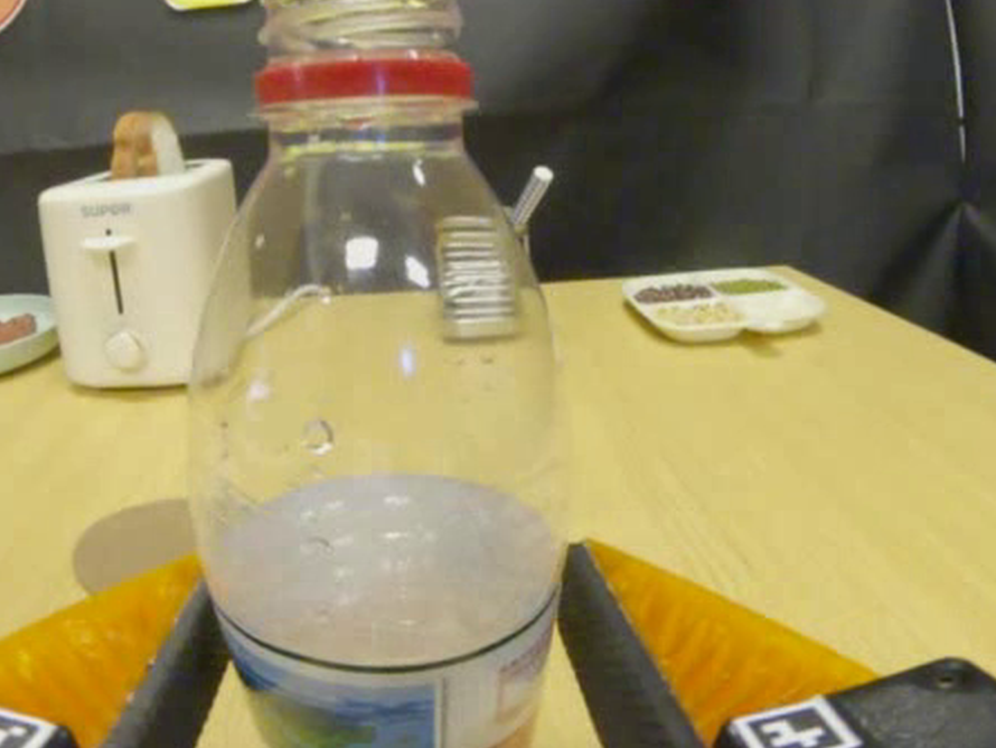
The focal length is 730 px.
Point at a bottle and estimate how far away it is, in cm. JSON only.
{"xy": [377, 424], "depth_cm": 10.3}
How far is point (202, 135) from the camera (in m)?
0.793
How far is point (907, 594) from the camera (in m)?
0.240
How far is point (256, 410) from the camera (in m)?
0.106
